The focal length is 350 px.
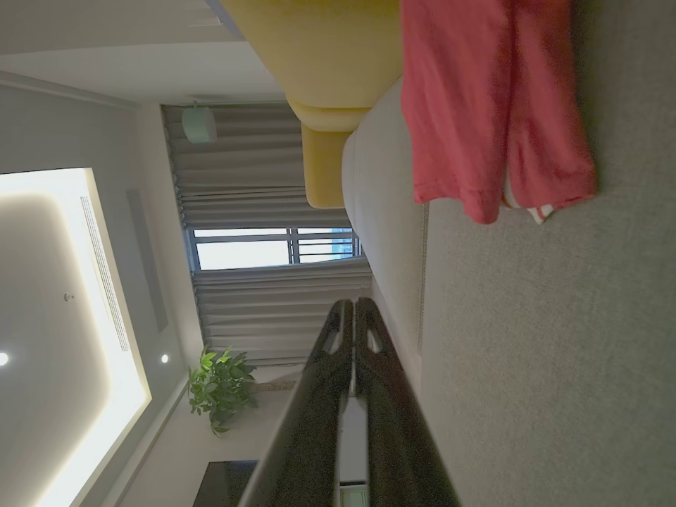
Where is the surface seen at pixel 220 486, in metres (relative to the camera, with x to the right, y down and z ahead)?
(-0.927, 1.836, 2.592)

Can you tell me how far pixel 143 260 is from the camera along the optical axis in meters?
3.511

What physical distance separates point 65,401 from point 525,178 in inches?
133.71

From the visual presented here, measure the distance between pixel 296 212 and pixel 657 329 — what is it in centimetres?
372.4

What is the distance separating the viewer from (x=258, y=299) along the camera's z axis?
4.055 meters

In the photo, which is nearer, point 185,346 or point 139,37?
point 139,37

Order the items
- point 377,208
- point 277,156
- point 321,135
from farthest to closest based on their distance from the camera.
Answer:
1. point 277,156
2. point 321,135
3. point 377,208

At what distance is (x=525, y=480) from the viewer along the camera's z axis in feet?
0.598

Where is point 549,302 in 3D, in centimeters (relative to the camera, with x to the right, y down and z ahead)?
(10.6, 2.4, 16.8)

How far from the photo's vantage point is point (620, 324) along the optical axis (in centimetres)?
12.7

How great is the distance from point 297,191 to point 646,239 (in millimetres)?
3682

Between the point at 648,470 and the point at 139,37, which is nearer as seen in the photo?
the point at 648,470

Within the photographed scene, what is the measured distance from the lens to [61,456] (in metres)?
2.401

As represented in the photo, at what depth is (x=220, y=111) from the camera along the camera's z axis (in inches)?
137.24

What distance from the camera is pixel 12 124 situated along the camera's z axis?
7.202ft

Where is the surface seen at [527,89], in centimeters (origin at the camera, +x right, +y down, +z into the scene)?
(8.5, -7.4, 15.7)

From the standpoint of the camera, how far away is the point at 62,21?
158.9 centimetres

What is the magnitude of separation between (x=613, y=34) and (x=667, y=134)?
50 mm

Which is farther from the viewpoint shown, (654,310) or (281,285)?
(281,285)

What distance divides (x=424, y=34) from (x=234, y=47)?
1821 mm

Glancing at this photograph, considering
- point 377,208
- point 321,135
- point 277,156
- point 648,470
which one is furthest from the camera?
point 277,156

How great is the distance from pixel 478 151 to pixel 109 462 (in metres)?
3.577

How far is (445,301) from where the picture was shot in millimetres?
315
